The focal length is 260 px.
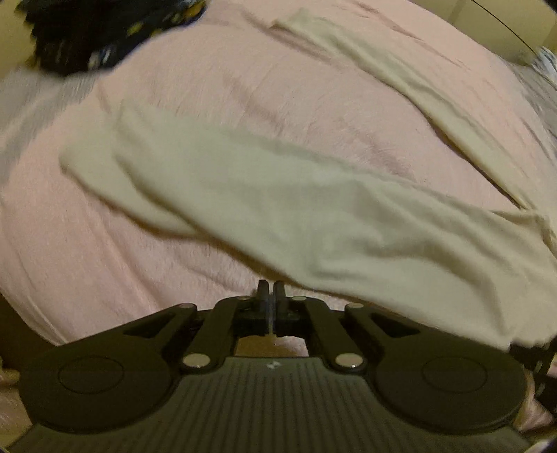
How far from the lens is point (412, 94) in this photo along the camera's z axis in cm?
33.3

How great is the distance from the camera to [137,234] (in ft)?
0.608

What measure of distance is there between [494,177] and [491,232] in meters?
0.110

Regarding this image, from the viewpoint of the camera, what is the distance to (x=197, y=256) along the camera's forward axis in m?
0.187

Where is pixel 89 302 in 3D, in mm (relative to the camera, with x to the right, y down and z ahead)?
(-144, 58, 155)

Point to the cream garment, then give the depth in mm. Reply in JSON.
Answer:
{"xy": [313, 216], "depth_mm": 216}

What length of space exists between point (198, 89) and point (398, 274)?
284mm

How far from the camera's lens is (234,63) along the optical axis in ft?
0.954

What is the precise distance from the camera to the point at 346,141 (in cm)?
26.1

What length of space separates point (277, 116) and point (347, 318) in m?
0.229

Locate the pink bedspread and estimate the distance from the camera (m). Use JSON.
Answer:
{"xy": [243, 80], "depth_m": 0.278}

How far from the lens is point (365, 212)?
22.4 cm

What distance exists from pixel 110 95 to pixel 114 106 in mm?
25

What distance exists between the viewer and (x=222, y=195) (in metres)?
0.208

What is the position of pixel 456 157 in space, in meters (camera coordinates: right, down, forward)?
(0.250, -0.098, 0.295)

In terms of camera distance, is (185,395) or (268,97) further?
(268,97)

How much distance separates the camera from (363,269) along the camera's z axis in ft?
0.667

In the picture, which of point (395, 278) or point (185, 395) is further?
point (395, 278)

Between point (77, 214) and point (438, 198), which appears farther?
point (438, 198)
